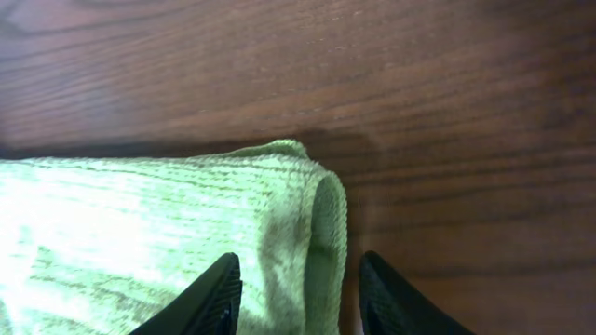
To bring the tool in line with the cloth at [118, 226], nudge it left.
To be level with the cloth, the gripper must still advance 3.8 centimeters.
